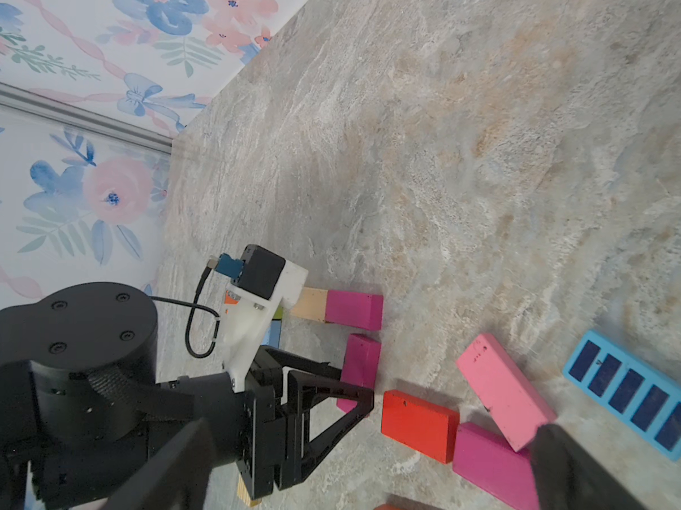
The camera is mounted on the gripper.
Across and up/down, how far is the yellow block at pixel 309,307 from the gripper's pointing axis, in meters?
Left by 0.073 m / down by 0.152 m.

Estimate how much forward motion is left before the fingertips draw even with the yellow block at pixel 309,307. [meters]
~0.251 m.

